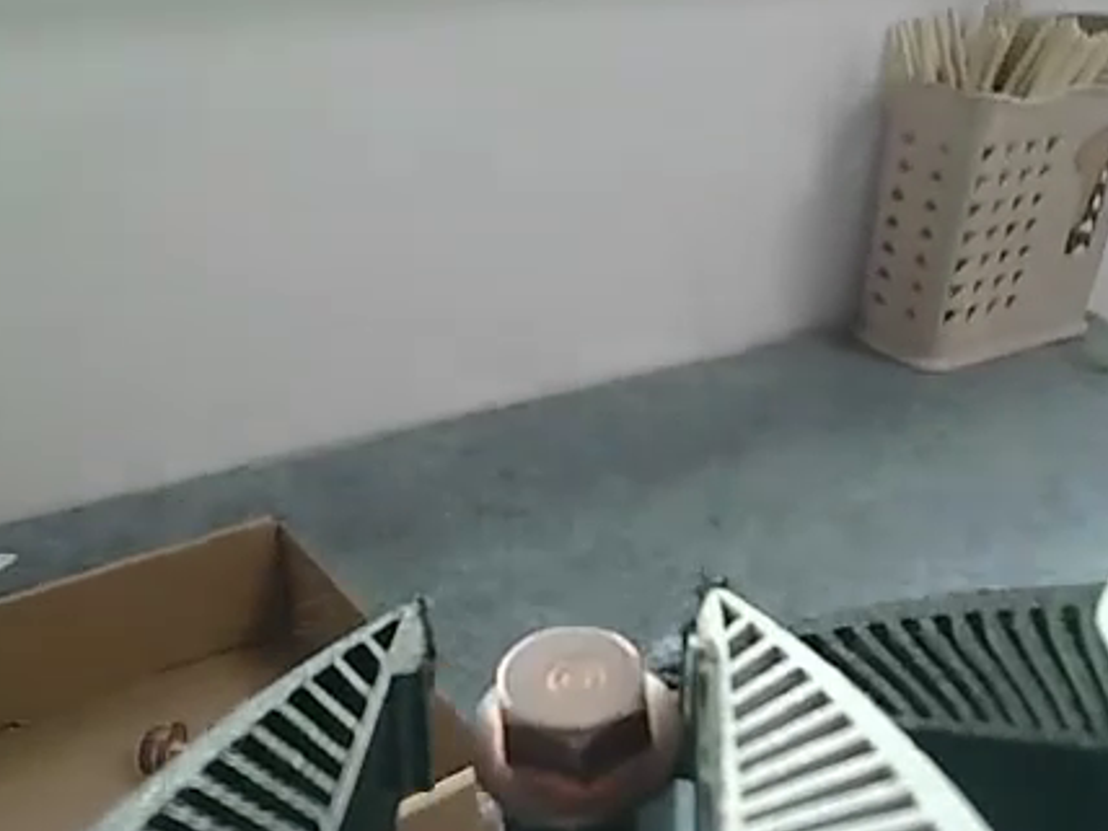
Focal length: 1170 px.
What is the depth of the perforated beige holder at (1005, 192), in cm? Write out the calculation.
True span ≈ 15.3 cm
Edge pixels: (983, 361), (1019, 99)
Span in the image = √((1019 − 983)² + (361 − 99)²) = 264 px
Distance from the camera = focal length × true span / span in the image = 1170 × 15.3 / 264 = 67.8 cm
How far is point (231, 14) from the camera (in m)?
0.462
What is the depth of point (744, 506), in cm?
54.2
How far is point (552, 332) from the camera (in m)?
0.614
